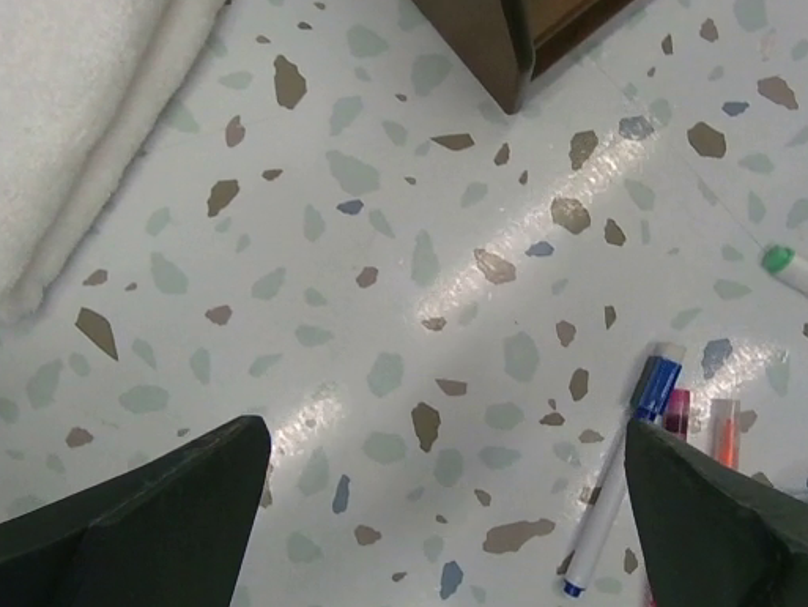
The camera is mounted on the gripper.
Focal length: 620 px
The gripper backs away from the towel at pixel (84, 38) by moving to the right.
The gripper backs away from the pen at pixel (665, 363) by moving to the left.
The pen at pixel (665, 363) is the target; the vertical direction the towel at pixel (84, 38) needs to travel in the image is down.
